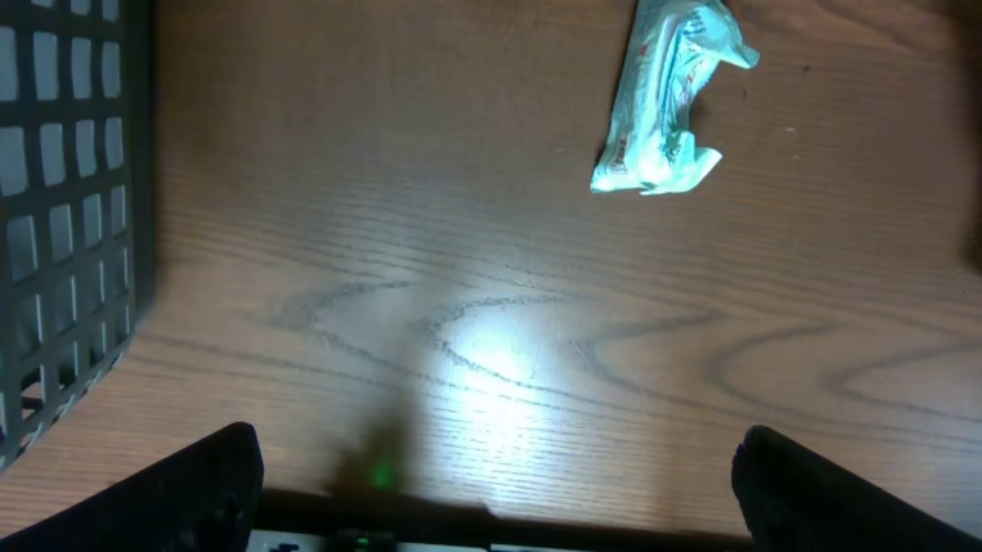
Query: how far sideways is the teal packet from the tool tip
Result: Right 9.6 centimeters
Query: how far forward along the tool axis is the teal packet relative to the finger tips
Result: About 20.4 centimeters
